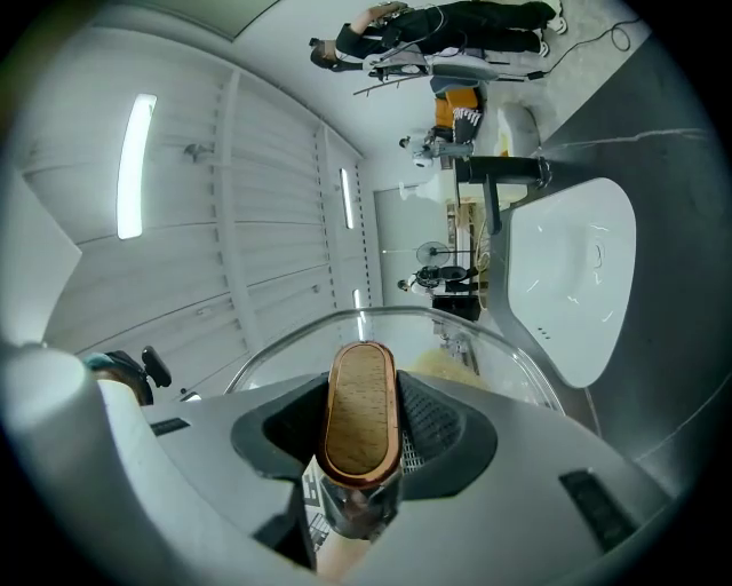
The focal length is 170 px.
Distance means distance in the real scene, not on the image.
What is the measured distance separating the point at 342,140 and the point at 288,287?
344.2cm

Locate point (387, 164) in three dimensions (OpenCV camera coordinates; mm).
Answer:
(576, -3361, 4037)

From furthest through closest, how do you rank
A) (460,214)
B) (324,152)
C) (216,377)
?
(460,214) > (324,152) > (216,377)

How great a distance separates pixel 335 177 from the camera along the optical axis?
11.221 feet

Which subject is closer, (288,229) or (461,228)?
(288,229)

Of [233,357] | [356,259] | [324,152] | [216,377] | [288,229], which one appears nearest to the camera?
[216,377]

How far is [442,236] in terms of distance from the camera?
4292 millimetres

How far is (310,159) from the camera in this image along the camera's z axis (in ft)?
8.658

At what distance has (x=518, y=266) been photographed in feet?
1.349

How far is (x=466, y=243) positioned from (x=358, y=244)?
2.742m

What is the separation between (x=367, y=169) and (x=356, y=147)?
76.2 cm

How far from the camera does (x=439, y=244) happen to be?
12.373 feet

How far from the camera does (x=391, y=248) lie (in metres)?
4.939

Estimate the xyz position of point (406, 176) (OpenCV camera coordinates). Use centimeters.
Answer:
(106.9, -294.4, 399.8)

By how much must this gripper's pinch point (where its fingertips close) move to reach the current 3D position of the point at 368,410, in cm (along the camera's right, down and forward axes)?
(0.9, 1.6, -1.9)

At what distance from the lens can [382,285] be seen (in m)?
5.356

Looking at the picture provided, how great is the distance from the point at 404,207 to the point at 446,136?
6.927ft

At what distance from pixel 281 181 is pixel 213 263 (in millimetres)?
1546

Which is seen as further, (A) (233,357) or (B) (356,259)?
(B) (356,259)

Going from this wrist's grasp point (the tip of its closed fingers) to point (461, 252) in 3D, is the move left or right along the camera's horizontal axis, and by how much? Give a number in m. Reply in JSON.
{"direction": "right", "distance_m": 2.244}

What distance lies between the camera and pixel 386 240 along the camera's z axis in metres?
4.933

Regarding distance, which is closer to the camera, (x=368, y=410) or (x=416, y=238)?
(x=368, y=410)

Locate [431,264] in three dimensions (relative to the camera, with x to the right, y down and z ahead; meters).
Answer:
(1.586, -0.584, 3.978)

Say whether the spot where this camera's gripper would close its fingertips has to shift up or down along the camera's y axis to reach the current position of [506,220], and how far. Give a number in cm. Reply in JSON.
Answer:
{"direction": "up", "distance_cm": 27.5}

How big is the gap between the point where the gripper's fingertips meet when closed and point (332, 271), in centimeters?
339.1

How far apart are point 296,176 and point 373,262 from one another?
3.190m

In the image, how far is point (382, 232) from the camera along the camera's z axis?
4901 mm
